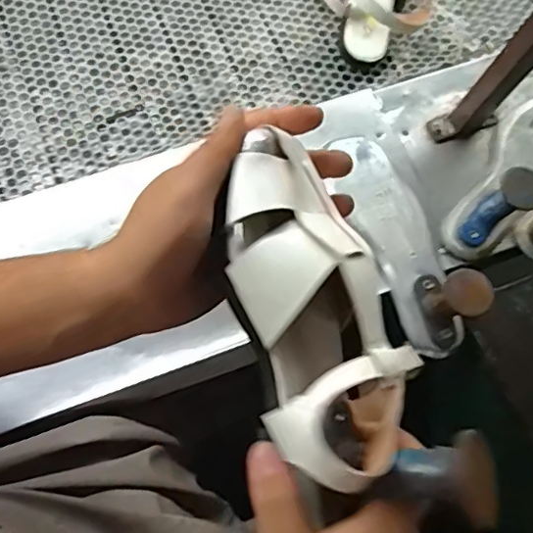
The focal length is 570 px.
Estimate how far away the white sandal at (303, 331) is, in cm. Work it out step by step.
Endpoints: (236, 158), (384, 474)
Physical size ≈ 20.8 cm
Apparent size = √((384 - 236)² + (474 - 158)²) = 349 px
Depth = focal length × physical size / apparent size = 570 × 20.8 / 349 = 34.0 cm
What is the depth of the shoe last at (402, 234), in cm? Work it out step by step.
Endpoints: (343, 139), (450, 354)
Physical size ≈ 25.0 cm
Apparent size = √((450 - 343)² + (354 - 139)²) = 240 px
Depth = focal length × physical size / apparent size = 570 × 25.0 / 240 = 59.4 cm
